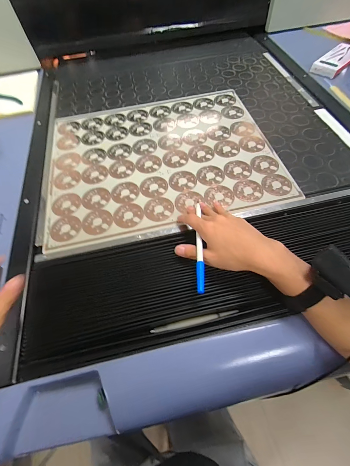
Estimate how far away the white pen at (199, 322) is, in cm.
35.5
